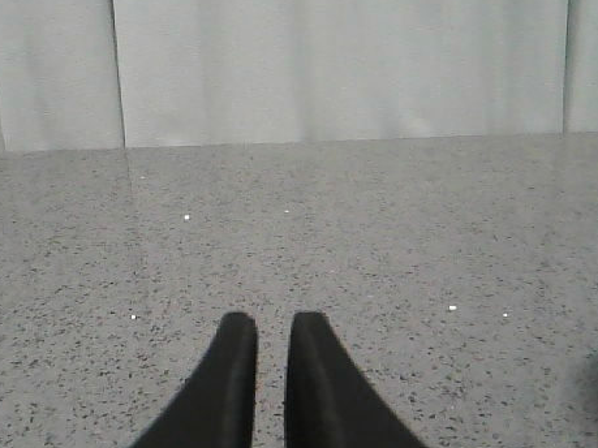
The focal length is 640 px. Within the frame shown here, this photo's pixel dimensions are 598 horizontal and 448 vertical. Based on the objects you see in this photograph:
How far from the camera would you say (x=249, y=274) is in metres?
0.373

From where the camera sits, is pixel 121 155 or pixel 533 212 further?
pixel 121 155

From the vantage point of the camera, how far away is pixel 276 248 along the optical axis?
1.324 feet

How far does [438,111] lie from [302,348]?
56.3 cm

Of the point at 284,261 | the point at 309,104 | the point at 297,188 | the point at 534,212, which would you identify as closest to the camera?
the point at 284,261

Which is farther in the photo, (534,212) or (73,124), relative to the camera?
(73,124)

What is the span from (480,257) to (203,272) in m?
0.163

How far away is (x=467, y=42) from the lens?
60.5 cm

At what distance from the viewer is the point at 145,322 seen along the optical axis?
32.7 centimetres

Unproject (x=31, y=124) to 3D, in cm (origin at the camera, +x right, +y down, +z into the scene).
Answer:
(-25.8, -9.6, 60.9)

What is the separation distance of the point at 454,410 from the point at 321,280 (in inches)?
4.65

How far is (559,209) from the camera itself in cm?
45.4

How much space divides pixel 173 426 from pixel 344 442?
2.0 cm

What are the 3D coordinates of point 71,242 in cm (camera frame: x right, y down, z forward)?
(-14.9, 1.2, 41.8)

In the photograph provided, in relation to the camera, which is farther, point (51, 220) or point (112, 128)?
point (112, 128)

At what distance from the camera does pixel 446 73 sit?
61.5cm

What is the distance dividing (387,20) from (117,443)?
47.2 centimetres

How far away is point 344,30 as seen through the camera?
0.608m

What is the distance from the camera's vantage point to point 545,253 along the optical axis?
1.284 feet

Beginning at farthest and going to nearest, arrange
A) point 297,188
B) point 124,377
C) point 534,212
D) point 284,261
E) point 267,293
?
point 297,188 > point 534,212 > point 284,261 > point 267,293 > point 124,377

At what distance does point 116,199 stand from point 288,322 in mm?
222

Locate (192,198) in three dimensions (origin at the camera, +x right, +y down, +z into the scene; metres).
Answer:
(-0.082, -0.019, 0.488)

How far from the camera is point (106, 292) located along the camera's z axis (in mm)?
357
